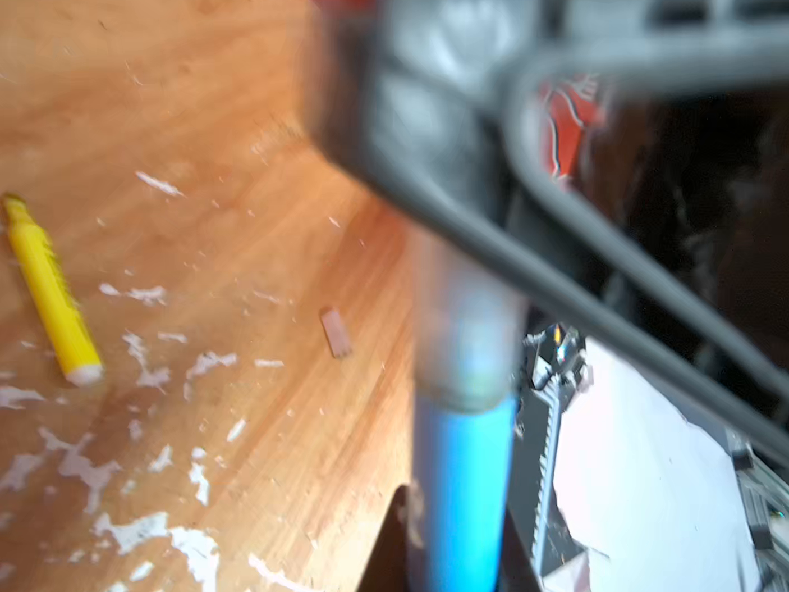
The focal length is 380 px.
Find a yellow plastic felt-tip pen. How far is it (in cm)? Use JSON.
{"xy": [65, 326], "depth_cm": 21.5}
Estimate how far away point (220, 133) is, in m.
0.35
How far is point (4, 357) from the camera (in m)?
0.20
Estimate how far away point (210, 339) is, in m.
0.26
